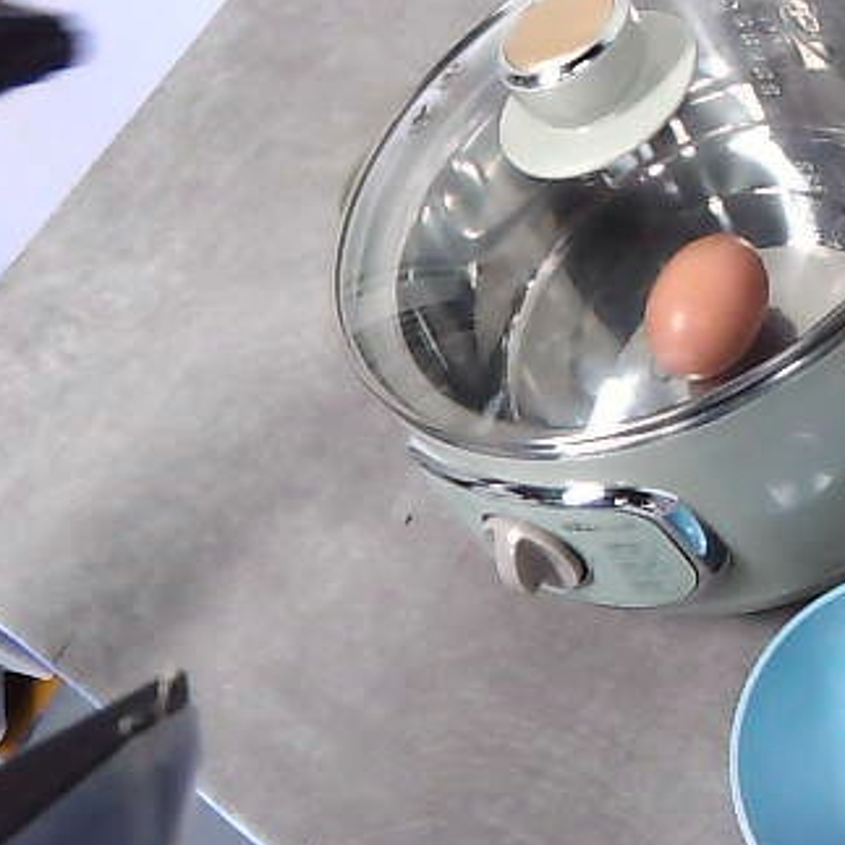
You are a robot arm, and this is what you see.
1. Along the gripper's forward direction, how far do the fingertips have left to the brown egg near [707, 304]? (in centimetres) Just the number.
29.5
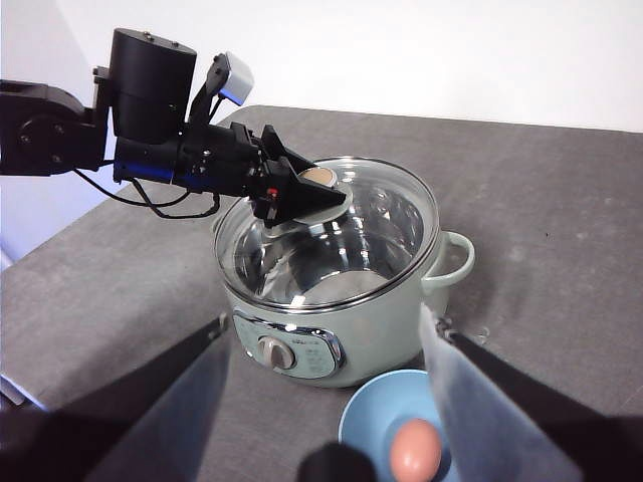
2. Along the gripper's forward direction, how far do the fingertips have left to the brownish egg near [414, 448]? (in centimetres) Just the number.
17.3
